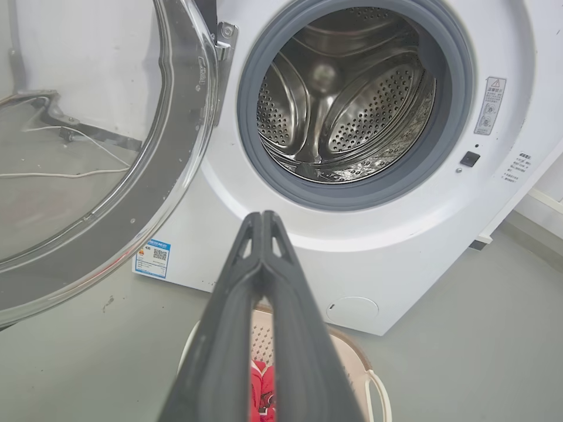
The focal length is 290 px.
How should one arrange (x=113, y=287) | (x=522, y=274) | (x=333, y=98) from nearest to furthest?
(x=113, y=287)
(x=333, y=98)
(x=522, y=274)

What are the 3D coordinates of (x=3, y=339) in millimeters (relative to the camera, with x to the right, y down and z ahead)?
(-486, 226, 466)

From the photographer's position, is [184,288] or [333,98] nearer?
[184,288]

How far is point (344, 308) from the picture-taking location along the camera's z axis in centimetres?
66.1

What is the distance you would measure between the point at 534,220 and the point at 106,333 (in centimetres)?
210.3

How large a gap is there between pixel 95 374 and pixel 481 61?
77.1cm

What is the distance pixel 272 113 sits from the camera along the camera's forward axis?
805mm

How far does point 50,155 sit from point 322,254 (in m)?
0.454

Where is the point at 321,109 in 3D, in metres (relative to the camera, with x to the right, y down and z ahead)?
(0.112, -0.286, 0.807)

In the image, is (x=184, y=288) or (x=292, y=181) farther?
(x=184, y=288)

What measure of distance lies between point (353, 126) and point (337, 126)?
0.047 m

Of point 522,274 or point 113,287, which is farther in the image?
point 522,274

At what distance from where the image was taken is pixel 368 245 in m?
0.554

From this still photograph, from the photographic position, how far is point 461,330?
86.9cm

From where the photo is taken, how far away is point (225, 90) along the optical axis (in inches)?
16.16

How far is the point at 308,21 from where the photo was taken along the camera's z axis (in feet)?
1.203

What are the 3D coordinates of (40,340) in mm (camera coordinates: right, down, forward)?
(-430, 232, 486)

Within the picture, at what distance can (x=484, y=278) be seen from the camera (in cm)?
114.3

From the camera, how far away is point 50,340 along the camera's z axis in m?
0.493

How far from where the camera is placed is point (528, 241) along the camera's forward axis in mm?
1507

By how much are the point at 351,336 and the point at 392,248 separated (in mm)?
296

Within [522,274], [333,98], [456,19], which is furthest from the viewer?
[522,274]

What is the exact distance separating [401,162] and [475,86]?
0.500ft
